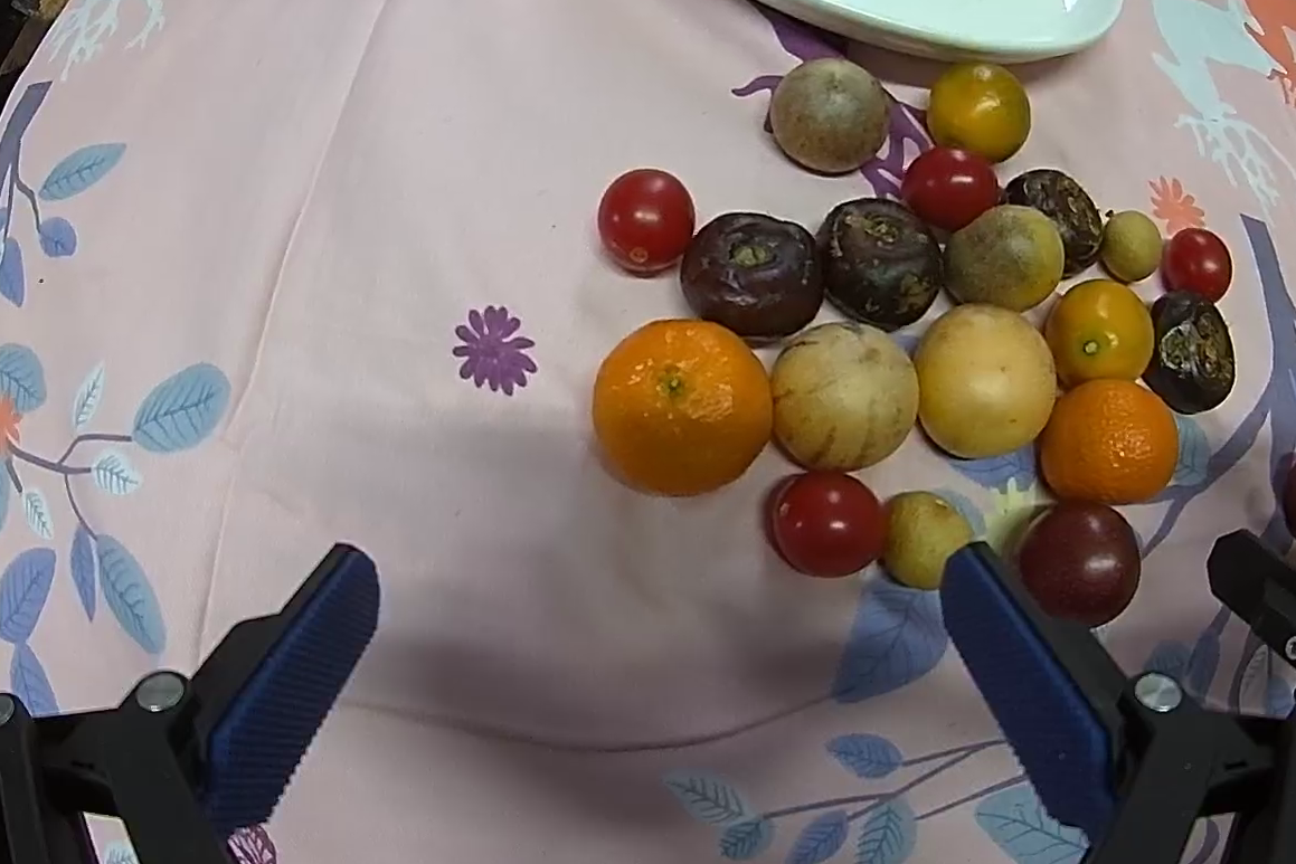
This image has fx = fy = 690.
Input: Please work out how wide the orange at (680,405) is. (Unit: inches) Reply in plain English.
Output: The width across the orange at (680,405) works out to 1.8 in.
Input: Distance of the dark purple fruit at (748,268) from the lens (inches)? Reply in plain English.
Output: In this image, the depth of the dark purple fruit at (748,268) is roughly 7.6 in.
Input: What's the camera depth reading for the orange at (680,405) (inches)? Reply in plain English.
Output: Looking through the camera, the orange at (680,405) is about 6.4 in away.
